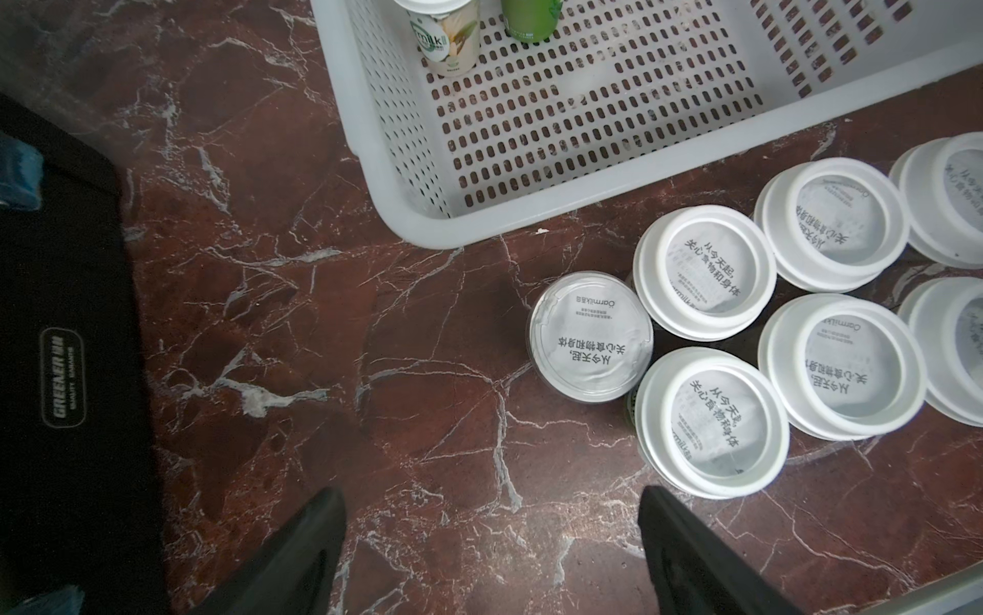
[INFO] the yogurt cup seen at (x=589, y=331) - width (cm): 7.1
[INFO] nearer of the yogurt cup seen at (x=589, y=331) and the pale perforated plastic basket: yogurt cup
